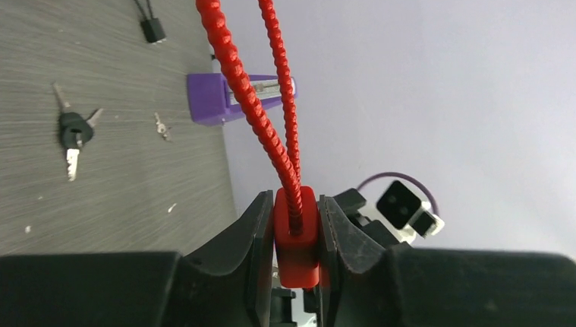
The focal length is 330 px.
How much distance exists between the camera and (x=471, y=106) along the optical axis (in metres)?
0.751

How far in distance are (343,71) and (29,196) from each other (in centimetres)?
65.2

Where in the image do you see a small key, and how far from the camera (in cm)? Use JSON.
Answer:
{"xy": [160, 126], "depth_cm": 51.3}

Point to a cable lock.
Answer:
(297, 236)

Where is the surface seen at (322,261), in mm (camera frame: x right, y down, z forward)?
(12, 33, 110)

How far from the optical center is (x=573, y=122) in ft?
2.384

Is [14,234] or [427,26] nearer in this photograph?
[14,234]

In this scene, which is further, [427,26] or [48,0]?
[427,26]

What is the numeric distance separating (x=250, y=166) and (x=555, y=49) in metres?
0.755

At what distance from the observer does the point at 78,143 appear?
338 mm

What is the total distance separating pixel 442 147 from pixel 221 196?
0.531m

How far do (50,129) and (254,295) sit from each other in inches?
12.88

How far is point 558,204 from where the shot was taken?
752mm

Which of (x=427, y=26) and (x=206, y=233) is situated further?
(x=427, y=26)

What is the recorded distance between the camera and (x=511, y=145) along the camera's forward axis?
2.462ft

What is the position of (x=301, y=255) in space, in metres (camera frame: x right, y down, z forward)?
(0.005, 0.033, 0.119)

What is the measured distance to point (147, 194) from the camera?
46.0cm

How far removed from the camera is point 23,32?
0.998 feet

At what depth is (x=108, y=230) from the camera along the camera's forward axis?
0.379 metres
